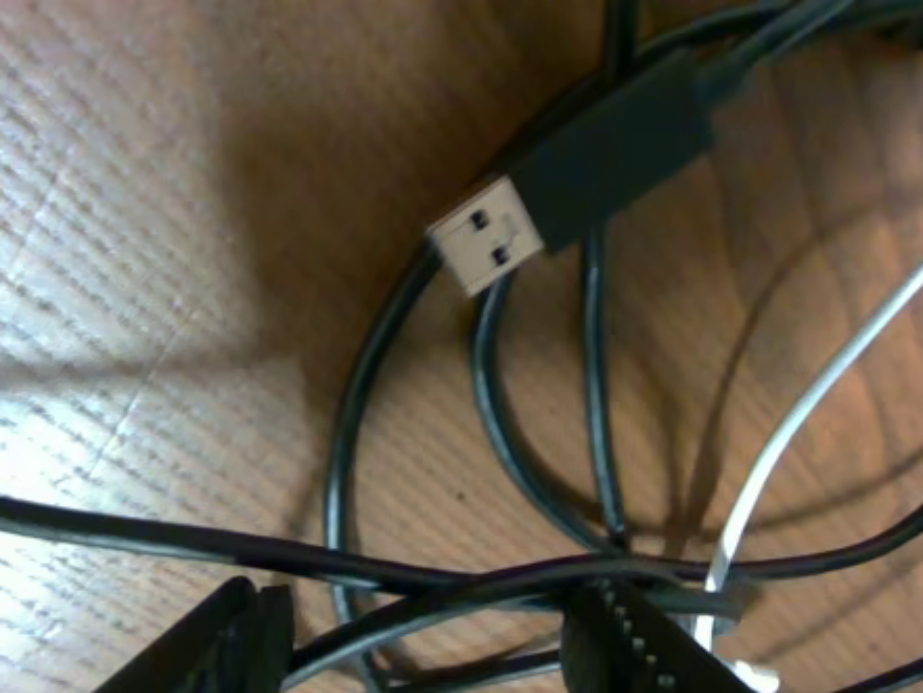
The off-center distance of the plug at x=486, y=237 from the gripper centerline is 0.9 cm to the right.
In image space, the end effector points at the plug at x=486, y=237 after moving up.
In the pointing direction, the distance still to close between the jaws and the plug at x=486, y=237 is 2.5 cm.
